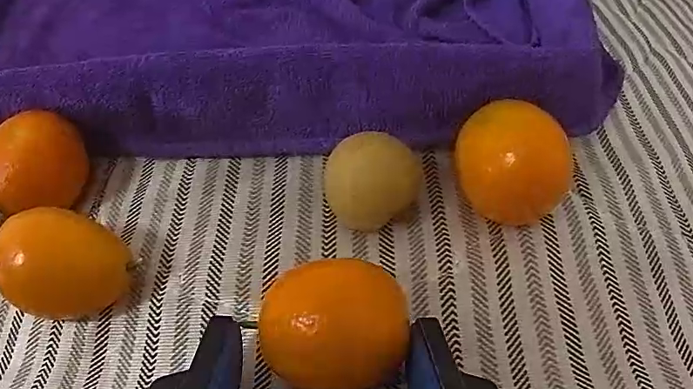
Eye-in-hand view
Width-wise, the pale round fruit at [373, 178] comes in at 2.7 cm.
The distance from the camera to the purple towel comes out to 22.1 cm.
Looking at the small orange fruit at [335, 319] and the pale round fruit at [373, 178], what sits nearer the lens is the small orange fruit.
